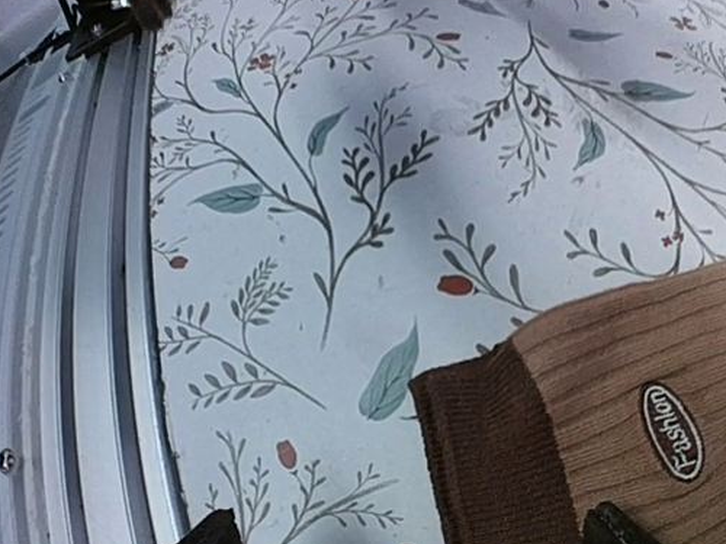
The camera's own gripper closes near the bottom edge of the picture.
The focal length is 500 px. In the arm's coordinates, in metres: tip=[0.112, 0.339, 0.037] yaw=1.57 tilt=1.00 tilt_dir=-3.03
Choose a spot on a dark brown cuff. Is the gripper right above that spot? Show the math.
Dark brown cuff: pixel (511, 536)
Spot straight below the gripper: (429, 539)
Offset right in the image ≈ 0.020 m
Offset up in the image ≈ 0.000 m
Image right, in the arm's axes = (cos(yaw), sin(yaw)) = (cos(1.57), sin(1.57)) = (0.001, 1.000)
Image up, in the arm's axes = (-sin(yaw), cos(yaw)) = (-1.000, 0.001)
Move = offset right · image right + offset up · image up = 0.020 · (0.001, 1.000) + 0.000 · (-1.000, 0.001) = (0.000, 0.020) m
Target = tip + move = (0.112, 0.339) + (0.000, 0.020) = (0.112, 0.359) m
Length of the move = √(0.000² + 0.020²) = 0.02000 m
Lined up (within 0.02 m)? 0.02000 ≥ 0.02, so no
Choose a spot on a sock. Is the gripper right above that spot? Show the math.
Sock: pixel (696, 401)
Spot straight below the gripper: (429, 539)
Offset right in the image ≈ 0.072 m
Offset up in the image ≈ 0.027 m
Image right, in the arm's axes = (cos(yaw), sin(yaw)) = (cos(1.57), sin(1.57)) = (0.001, 1.000)
Image up, in the arm's axes = (-sin(yaw), cos(yaw)) = (-1.000, 0.001)
Move = offset right · image right + offset up · image up = 0.072 · (0.001, 1.000) + 0.027 · (-1.000, 0.001) = (-0.027, 0.072) m
Target = tip + move = (0.112, 0.339) + (-0.027, 0.072) = (0.085, 0.411) m
Length of the move = √((-0.027)² + 0.072²) = 0.077 m
Lined up (within 0.02 m)? 0.077 ≥ 0.02, so no
